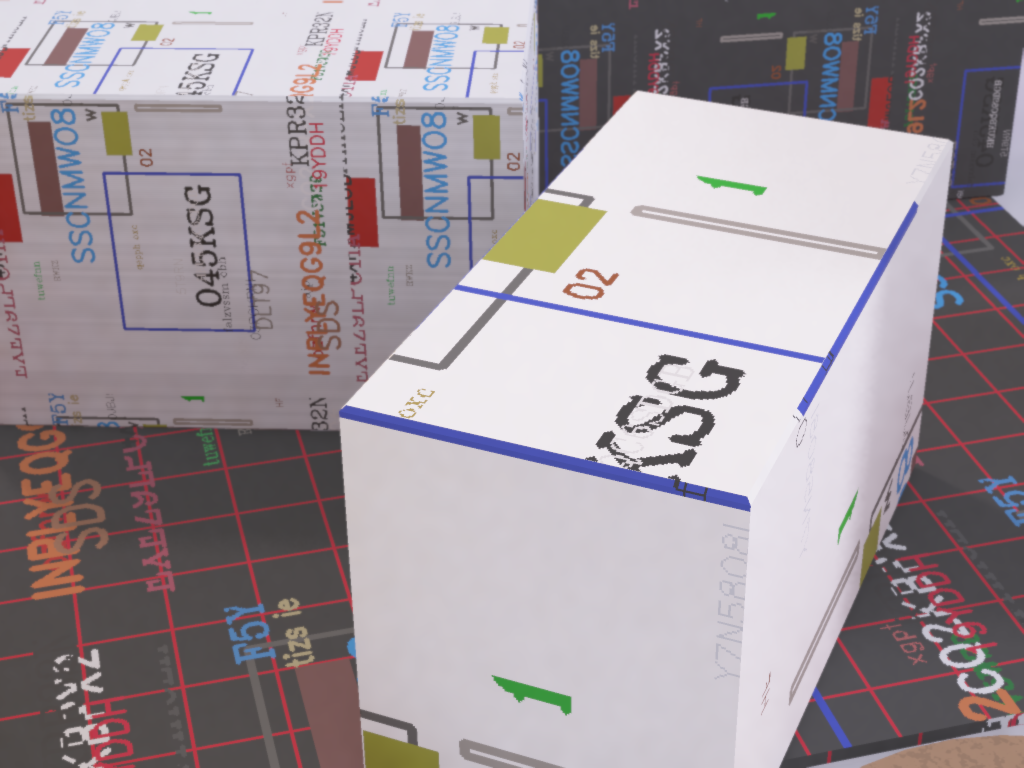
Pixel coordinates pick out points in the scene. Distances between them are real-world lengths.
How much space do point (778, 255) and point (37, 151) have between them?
148 mm

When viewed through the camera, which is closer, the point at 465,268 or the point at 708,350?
the point at 708,350

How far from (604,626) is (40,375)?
6.62 inches

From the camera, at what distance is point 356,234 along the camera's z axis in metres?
0.379

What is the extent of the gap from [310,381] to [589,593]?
0.135m

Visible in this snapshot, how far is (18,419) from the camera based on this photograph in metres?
0.406

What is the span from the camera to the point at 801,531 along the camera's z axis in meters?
0.294

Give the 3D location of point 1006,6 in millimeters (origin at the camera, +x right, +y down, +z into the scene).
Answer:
(118, -90, 465)

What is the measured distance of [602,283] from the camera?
0.308m

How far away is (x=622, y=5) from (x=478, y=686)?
20.8cm

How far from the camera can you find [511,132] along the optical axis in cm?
36.6

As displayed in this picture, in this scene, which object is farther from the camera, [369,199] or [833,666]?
[369,199]

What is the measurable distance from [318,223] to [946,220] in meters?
0.179

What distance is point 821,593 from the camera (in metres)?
0.320

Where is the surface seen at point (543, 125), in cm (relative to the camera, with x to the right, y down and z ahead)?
(0.8, -6.2, 46.4)

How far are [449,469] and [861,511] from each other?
3.79 inches

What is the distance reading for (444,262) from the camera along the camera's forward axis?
381 millimetres

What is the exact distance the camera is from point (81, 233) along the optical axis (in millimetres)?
382

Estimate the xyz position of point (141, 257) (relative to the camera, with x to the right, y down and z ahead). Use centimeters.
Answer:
(-7.3, -2.5, 38.4)

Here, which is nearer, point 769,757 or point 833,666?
point 769,757

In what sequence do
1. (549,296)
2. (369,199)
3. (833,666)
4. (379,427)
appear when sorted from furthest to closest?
1. (369,199)
2. (833,666)
3. (549,296)
4. (379,427)

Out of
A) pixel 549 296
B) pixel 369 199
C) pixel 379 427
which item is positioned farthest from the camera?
pixel 369 199

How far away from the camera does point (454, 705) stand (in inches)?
11.78
